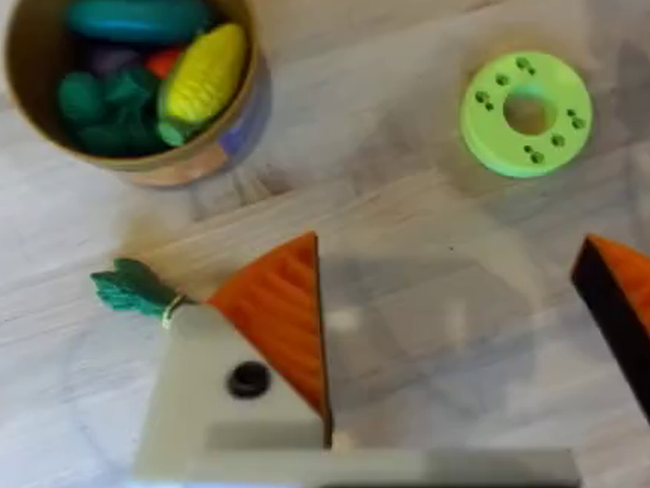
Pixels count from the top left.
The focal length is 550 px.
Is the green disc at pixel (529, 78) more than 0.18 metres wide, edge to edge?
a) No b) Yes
a)
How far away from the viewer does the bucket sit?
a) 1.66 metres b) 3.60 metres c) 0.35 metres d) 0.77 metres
c)
